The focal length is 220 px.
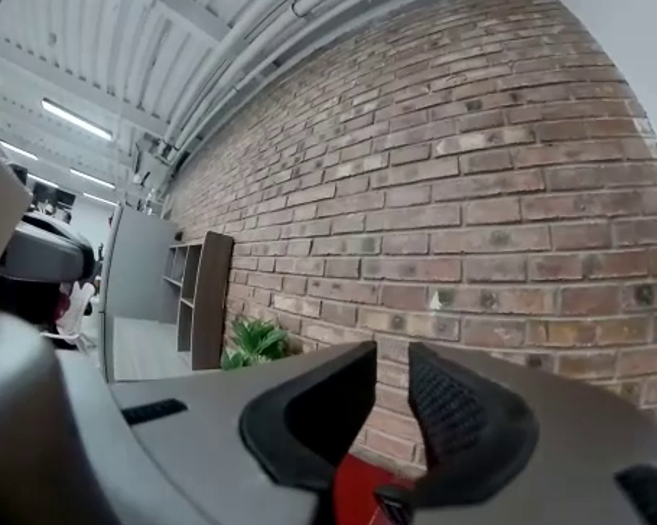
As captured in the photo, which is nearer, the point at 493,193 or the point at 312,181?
the point at 493,193

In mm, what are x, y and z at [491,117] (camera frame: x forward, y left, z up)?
(341, -362, 340)

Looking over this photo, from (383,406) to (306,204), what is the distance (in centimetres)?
62.6

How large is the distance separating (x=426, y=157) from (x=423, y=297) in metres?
0.336

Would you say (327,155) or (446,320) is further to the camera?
(327,155)

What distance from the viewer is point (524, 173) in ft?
0.952

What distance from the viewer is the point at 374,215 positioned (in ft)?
1.748

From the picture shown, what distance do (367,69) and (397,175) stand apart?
57.0cm

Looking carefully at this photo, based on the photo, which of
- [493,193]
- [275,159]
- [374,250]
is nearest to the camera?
[493,193]

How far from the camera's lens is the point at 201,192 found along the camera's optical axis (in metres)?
1.793

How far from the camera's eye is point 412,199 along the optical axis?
465 mm

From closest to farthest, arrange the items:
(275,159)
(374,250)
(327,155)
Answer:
(374,250)
(327,155)
(275,159)

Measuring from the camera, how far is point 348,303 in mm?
552

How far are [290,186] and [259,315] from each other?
1.615 feet

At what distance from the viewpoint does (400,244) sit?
47.2 centimetres

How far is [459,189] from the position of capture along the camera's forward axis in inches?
15.22

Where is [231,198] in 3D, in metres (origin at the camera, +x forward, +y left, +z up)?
(1.222, 0.565, 0.352)

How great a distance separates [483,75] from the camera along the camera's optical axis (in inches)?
13.92

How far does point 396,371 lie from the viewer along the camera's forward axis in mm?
438

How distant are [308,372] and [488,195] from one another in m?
0.454

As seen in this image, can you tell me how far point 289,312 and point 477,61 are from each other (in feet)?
3.156

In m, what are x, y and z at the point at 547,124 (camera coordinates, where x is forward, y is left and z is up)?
(0.249, -0.447, 0.292)
